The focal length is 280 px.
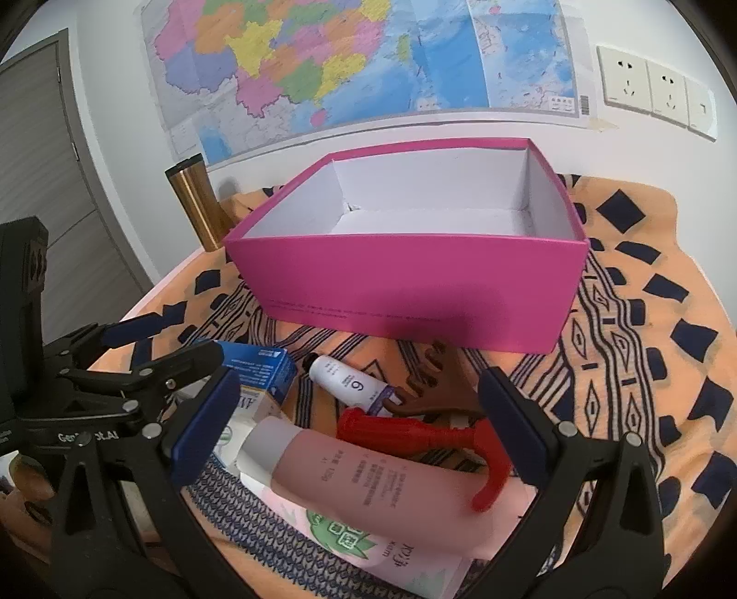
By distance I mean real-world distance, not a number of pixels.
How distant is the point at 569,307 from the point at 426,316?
0.347 ft

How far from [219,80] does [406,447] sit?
0.67m

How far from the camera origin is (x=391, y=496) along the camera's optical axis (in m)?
0.11

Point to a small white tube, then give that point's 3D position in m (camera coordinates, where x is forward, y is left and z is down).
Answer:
[350,380], at (0.197, 0.005, 0.066)

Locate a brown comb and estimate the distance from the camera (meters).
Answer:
(429,387), 0.176 meters

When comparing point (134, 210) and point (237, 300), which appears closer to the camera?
point (237, 300)

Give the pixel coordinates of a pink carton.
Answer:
(369, 549)

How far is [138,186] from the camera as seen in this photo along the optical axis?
82.2cm

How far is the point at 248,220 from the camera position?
0.894 feet

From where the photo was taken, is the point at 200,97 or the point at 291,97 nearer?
the point at 291,97

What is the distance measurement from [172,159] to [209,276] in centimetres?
50.3

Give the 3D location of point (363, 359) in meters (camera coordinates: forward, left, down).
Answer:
(0.234, -0.005, 0.059)

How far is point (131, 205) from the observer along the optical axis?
94.6 centimetres

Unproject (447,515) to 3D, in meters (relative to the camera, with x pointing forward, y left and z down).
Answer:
(0.098, -0.043, 0.108)

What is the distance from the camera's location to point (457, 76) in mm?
286

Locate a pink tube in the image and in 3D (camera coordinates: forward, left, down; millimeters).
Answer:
(369, 484), at (112, -6, 93)

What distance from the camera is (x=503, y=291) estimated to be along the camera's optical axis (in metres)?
0.16

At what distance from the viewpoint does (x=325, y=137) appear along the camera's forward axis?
43.4 cm

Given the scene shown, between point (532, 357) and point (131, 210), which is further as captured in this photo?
point (131, 210)

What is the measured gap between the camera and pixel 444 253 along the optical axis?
16.2 cm

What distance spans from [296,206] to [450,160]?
209 mm
